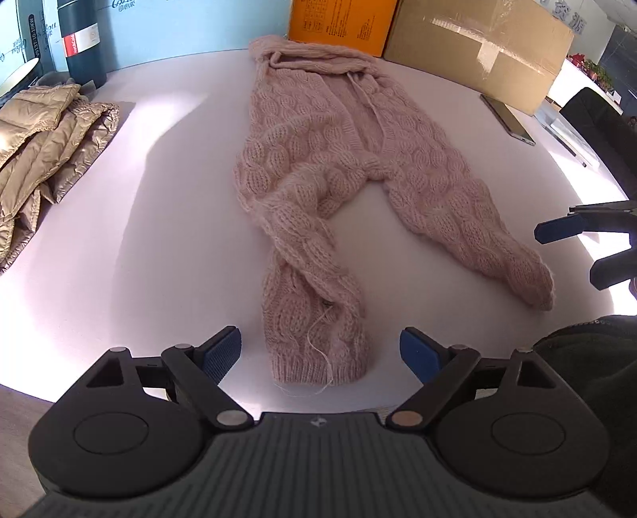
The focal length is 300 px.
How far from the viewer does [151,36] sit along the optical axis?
0.345m

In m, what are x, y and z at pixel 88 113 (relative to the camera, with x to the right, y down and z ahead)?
(-0.247, -0.158, 0.219)

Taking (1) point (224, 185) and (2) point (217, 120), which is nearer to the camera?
(1) point (224, 185)

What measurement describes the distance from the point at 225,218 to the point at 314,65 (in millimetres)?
292

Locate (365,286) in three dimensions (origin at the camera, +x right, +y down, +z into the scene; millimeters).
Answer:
(30, 17, 191)

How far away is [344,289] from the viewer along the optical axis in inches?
6.23

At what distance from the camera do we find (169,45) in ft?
1.234

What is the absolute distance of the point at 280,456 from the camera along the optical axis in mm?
47

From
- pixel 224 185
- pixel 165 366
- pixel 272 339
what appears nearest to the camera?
pixel 165 366

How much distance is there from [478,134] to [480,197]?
0.663ft

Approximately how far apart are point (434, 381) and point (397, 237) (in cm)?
15.6

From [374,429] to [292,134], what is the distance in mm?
233

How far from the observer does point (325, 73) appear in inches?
14.41

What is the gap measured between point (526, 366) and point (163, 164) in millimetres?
287

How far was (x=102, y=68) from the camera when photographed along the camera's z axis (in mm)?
313

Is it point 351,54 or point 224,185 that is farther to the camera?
point 351,54

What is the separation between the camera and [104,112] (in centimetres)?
23.9

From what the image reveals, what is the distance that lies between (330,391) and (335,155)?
19.1 cm

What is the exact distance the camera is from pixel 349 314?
15.3cm

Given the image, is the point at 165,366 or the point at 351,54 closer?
the point at 165,366

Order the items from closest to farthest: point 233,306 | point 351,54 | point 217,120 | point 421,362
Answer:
1. point 421,362
2. point 233,306
3. point 217,120
4. point 351,54

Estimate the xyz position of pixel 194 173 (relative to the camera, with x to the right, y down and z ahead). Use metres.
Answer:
(-0.105, -0.074, 0.230)

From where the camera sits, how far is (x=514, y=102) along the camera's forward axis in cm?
51.9
